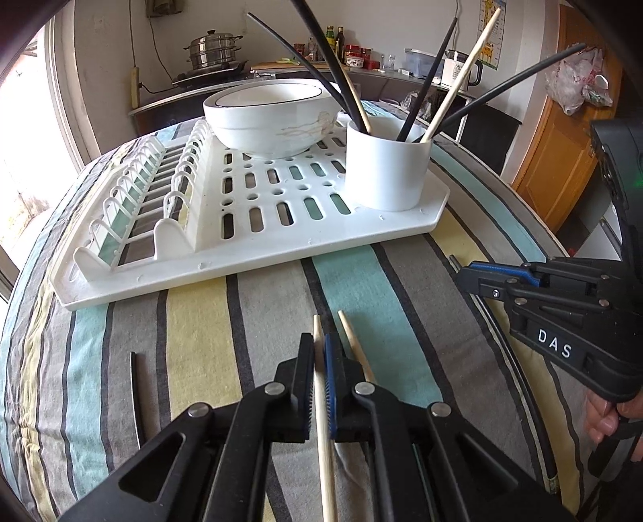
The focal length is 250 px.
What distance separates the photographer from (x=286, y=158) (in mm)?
246

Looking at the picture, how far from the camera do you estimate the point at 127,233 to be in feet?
0.568

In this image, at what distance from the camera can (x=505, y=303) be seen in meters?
0.111

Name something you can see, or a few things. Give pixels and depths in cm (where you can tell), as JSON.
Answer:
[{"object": "black chopstick", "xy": [136, 397], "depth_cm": 10.2}, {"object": "white utensil cup", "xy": [386, 168], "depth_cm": 15.6}, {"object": "wooden chopstick", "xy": [323, 426]}, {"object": "white bowl", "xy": [273, 116], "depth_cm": 17.7}, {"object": "white drying rack", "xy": [249, 224], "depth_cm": 17.8}, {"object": "pot", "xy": [212, 48]}]

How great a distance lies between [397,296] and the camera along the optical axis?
151 mm

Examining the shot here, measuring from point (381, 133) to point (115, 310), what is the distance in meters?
0.251

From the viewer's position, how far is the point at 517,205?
0.771 ft

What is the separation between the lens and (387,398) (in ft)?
0.236

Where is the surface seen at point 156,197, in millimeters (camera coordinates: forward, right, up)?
(207, -167, 81)

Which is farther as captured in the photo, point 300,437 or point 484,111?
point 484,111

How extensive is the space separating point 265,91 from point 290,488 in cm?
36.9

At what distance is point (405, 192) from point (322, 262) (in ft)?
0.272

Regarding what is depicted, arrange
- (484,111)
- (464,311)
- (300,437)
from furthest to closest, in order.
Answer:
1. (484,111)
2. (464,311)
3. (300,437)

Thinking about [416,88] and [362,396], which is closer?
[362,396]

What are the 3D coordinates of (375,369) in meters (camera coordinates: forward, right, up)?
(0.123, 0.031, -0.050)

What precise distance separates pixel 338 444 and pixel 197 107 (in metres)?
1.414

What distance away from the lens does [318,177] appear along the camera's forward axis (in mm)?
221

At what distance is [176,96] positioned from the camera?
75.3 centimetres
